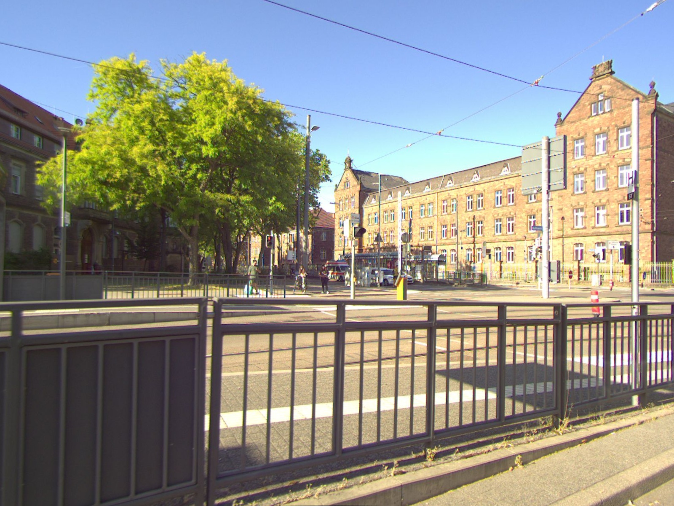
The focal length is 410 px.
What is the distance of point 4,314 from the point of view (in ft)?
28.6

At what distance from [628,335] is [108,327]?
954 centimetres

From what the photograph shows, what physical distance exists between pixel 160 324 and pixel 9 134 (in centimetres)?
3641

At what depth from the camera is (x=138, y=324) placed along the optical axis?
31.2 feet

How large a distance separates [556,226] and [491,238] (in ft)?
33.2

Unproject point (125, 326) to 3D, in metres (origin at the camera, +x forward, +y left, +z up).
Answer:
(9.37, 4.80, -1.60)

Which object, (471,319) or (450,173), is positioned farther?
(450,173)

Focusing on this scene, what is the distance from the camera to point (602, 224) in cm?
4504

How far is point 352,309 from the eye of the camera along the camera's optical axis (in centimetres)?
1318

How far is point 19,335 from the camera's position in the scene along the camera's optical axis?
8043 mm

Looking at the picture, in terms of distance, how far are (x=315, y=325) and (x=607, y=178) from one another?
46.7 metres

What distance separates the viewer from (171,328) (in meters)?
9.13

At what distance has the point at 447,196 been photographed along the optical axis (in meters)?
65.7

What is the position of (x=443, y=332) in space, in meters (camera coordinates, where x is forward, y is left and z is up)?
(8.93, -2.30, -1.66)

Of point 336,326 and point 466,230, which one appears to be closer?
point 336,326

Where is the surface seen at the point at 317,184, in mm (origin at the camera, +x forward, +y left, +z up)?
(45747, 2176, 7209)

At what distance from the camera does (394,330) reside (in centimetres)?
898

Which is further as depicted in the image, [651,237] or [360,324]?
[651,237]

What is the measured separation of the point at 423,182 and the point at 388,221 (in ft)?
35.4

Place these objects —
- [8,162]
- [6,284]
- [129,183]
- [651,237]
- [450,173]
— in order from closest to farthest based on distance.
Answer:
[6,284] < [129,183] < [8,162] < [651,237] < [450,173]

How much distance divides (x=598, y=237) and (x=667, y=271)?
7048mm

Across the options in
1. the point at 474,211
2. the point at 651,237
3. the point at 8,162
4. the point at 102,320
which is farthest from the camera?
the point at 474,211

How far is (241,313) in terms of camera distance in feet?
37.6
